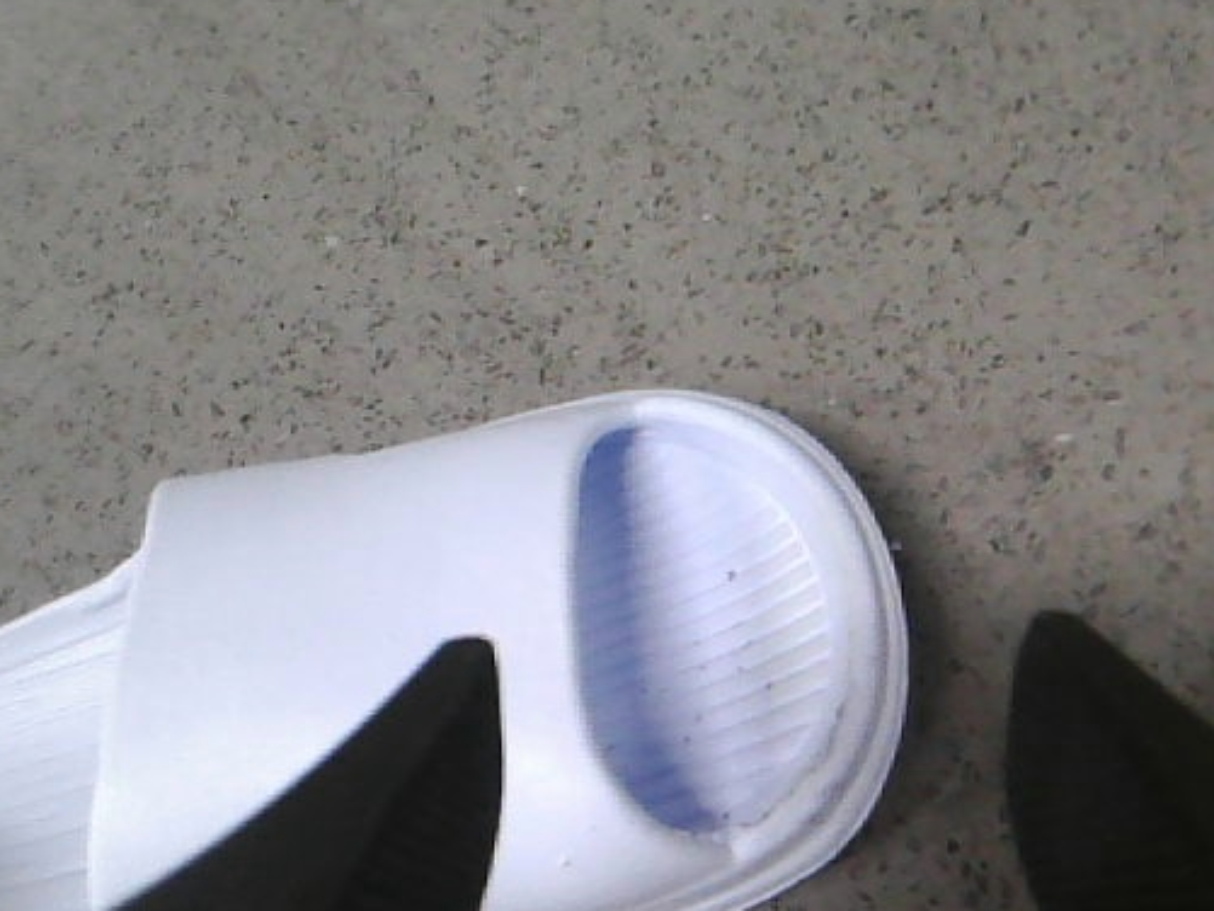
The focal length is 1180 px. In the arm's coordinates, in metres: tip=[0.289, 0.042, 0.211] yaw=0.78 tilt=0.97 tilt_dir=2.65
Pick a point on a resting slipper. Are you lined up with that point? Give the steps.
Resting slipper: at (340, 585)
Where the gripper would land, going straight down: (996, 856)
Offset right in the image ≈ -0.091 m
Offset up in the image ≈ 0.043 m
Image right, in the arm's axes = (cos(yaw), sin(yaw)) = (cos(0.78), sin(0.78)) = (0.711, 0.703)
Image up, in the arm's axes = (-sin(yaw), cos(yaw)) = (-0.703, 0.711)
Move = offset right · image right + offset up · image up = -0.091 · (0.711, 0.703) + 0.043 · (-0.703, 0.711) = (-0.095, -0.033) m
Target = tip + move = (0.289, 0.042) + (-0.095, -0.033) = (0.194, 0.009) m
Distance to move = √((-0.095)² + (-0.033)²) = 0.101 m
Lined up (within 0.02 m)? 0.101 ≥ 0.02, so no
